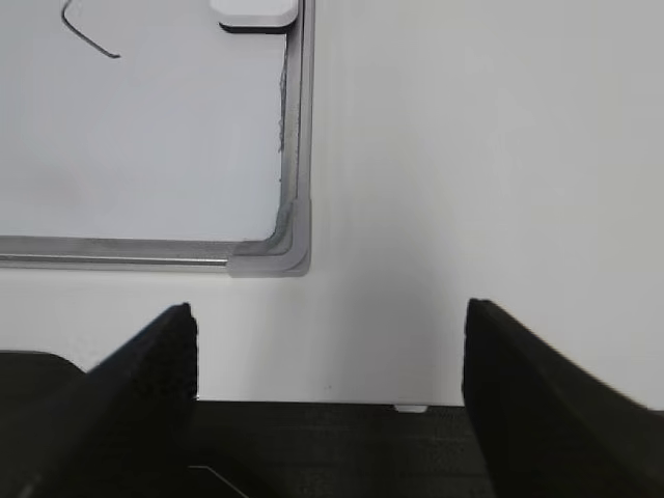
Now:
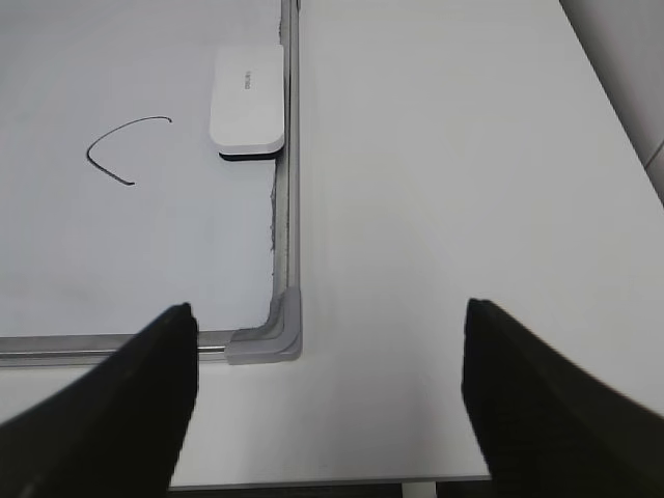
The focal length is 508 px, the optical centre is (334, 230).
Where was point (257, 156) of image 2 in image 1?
[265, 29]
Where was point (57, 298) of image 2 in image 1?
[39, 191]
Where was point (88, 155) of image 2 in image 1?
[64, 16]
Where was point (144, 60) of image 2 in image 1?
out of view
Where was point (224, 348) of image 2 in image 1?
[226, 261]
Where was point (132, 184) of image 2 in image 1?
[117, 57]
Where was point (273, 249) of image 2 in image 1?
[281, 150]
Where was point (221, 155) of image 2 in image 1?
[222, 26]
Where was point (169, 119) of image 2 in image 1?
out of view
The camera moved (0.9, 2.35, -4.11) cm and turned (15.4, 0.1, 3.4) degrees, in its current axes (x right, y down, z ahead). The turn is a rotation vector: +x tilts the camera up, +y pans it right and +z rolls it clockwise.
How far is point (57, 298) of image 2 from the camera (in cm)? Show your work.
Match in image 1: (39, 191)
Lens distortion: small
Corrected for the turn = (39, 191) rotated by (-15.4, -0.1, -3.4) degrees = (34, 347)
Parallax in y = 347 - 298 = 49 px
Pixels from centre = 347 - 230 = 117 px
Depth = (focal length * move down - pixels from centre * move ahead) / parallax = (508 * 2.35 - 117 * (-4.11)) / 49 = (1193.8 - (-480.87)) / 49 = 1674.67 / 49 = 34.2 cm
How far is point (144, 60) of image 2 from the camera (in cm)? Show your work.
Match in image 1: out of view, so can't triangulate
Estimated depth: about 48.7 cm
